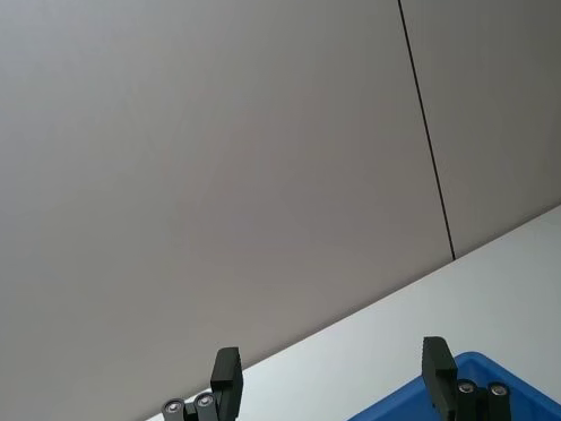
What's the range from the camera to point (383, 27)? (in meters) 0.570 meters
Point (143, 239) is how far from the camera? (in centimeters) 50.9 centimeters
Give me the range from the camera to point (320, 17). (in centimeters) 53.9 centimeters
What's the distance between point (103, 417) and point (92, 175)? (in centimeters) 27.9 centimeters
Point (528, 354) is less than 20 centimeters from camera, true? No
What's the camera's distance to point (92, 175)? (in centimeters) 48.0 centimeters
